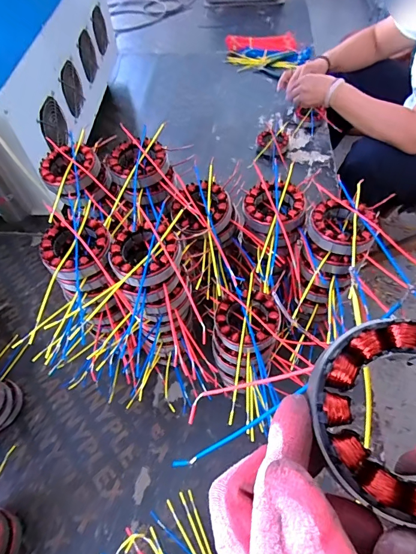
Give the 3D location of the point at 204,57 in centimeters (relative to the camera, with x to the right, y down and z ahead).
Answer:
(-1.4, -79.0, 130.3)

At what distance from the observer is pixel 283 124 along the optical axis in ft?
3.365

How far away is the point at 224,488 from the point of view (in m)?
0.166

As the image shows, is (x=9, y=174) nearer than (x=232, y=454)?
No

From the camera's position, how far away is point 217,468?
0.548 meters

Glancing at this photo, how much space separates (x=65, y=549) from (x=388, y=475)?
1.751 feet

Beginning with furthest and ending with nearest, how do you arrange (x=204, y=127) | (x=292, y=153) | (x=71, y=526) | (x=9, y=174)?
(x=204, y=127) > (x=292, y=153) > (x=9, y=174) > (x=71, y=526)

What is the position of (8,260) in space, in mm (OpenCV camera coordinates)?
(-444, -37, 809)

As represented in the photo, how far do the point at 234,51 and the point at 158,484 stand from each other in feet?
4.291

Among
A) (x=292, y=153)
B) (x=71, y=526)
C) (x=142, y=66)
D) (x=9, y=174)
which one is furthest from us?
(x=142, y=66)

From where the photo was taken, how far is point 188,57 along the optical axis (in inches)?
51.62

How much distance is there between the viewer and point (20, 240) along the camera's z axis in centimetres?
83.4

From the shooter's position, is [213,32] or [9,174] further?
[213,32]

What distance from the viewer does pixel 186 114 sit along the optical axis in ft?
3.607

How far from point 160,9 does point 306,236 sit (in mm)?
1530

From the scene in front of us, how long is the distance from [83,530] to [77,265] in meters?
0.387

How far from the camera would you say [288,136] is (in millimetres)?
985

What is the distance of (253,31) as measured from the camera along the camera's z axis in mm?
1403

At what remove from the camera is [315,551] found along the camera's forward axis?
112 millimetres

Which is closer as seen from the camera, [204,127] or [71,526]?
[71,526]

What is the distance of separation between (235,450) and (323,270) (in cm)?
30.2

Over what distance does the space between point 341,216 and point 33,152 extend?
0.582 meters

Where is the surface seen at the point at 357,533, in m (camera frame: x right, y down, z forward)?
(0.063, 0.109, 0.154)
